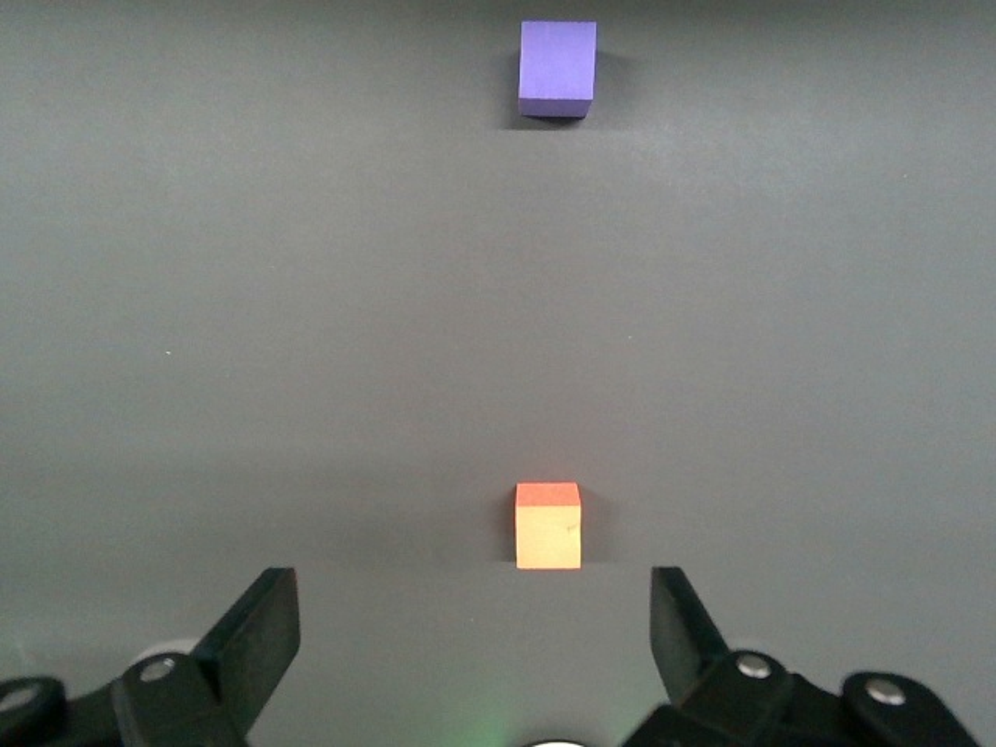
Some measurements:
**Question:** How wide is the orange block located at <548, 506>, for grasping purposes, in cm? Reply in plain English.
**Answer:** Edge to edge, the orange block located at <548, 506> spans 6.0cm.

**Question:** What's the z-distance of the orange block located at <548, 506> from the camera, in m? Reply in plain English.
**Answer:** Seen from the camera, the orange block located at <548, 506> lies at a depth of 0.563m.

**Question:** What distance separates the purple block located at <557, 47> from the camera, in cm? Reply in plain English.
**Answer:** The distance from the camera to the purple block located at <557, 47> is 49.0cm.

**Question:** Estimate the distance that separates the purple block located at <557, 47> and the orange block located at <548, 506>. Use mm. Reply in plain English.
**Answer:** The actual distance between the purple block located at <557, 47> and the orange block located at <548, 506> is close to 398mm.

